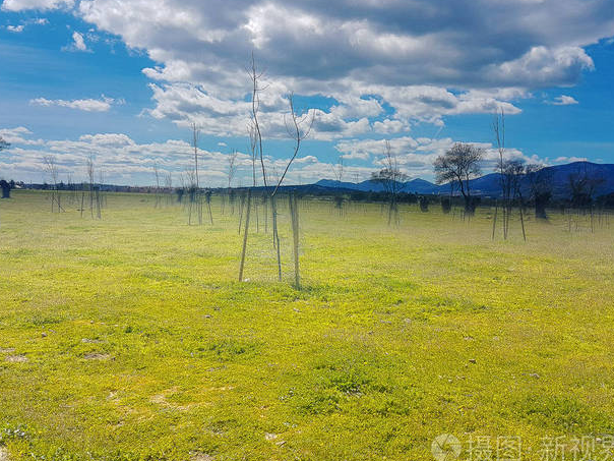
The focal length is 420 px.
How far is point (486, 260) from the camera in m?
18.9

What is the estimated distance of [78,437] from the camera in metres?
4.61

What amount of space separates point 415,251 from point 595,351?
1378 cm

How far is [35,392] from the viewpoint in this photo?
5.66 meters

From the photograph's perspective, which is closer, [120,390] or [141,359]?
[120,390]

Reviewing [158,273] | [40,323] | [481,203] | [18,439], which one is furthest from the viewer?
[481,203]

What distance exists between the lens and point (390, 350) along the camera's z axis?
24.7ft

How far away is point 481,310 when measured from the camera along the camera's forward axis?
34.3 feet

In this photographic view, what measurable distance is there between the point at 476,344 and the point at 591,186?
206 feet

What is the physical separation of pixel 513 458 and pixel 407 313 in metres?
5.55

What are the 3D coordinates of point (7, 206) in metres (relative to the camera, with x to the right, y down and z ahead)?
(-39.26, -3.19, 54.39)

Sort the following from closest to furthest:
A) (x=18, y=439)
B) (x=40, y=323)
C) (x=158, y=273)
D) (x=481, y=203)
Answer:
(x=18, y=439), (x=40, y=323), (x=158, y=273), (x=481, y=203)

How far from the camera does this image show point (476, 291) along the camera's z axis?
12564 millimetres

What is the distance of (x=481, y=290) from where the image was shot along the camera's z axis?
501 inches

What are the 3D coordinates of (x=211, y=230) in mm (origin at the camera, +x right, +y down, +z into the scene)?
(-7228, 1, 31805)

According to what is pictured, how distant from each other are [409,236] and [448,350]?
75.5 feet

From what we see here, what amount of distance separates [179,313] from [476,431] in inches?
268

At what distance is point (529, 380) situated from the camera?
20.9 ft

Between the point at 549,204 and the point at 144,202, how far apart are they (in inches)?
2615

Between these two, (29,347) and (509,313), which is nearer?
(29,347)

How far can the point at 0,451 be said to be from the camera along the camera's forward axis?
4326mm

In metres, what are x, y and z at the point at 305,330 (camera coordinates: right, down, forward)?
(-0.03, 2.05, 8.67)

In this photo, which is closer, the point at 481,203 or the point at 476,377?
the point at 476,377
